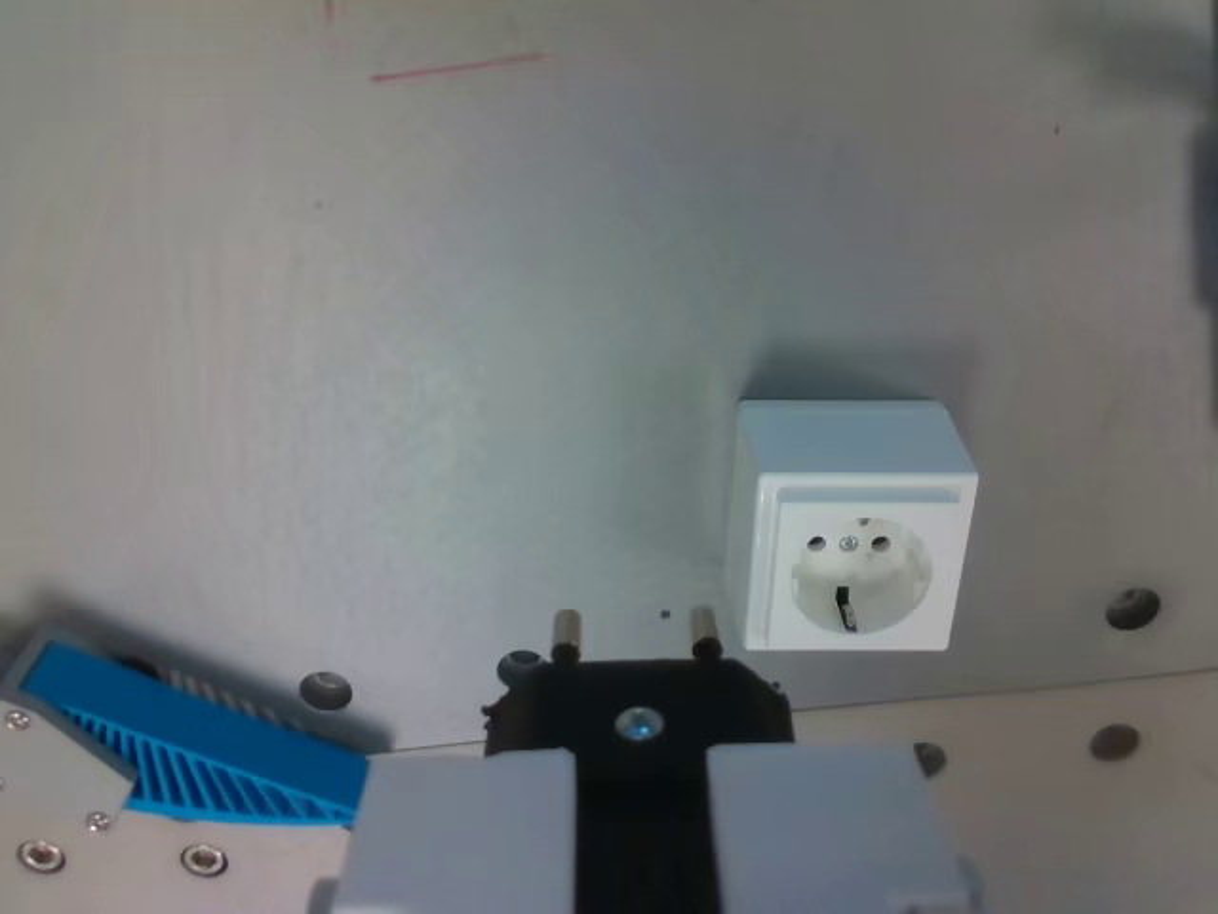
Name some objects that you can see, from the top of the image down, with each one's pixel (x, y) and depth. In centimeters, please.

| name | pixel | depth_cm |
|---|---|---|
| white power socket | [849, 524] | 33.7 |
| blue ribbed plastic part | [193, 758] | 37.9 |

